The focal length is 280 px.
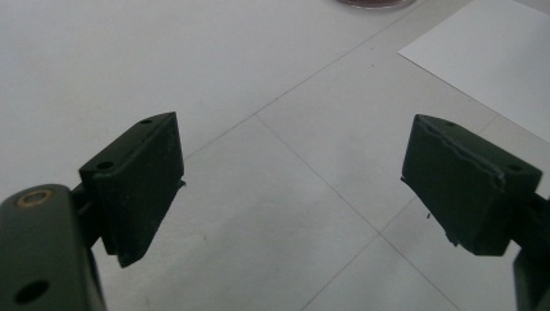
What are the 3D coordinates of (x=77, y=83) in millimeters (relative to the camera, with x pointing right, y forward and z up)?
(-132, 186, 48)

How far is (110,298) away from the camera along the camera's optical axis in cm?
11.6

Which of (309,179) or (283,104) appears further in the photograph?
(283,104)

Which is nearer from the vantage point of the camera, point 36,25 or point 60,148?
point 60,148

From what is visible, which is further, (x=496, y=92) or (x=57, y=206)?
(x=496, y=92)

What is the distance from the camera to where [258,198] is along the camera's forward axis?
137 millimetres

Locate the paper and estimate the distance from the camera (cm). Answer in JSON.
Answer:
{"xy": [484, 61], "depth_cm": 17.8}

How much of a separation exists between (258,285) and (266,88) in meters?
0.112

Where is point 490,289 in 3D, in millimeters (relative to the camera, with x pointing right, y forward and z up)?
(86, 111, -53)

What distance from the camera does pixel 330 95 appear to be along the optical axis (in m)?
0.170

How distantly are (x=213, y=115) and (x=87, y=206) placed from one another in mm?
107

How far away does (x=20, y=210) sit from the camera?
59 millimetres

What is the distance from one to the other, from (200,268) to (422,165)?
0.096 metres

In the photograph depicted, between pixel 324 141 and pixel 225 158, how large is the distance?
0.054m

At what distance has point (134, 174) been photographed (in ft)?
0.231

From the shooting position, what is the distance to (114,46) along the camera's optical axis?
206 mm

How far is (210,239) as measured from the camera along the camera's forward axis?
0.127 m

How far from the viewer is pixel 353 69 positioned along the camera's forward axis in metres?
0.180
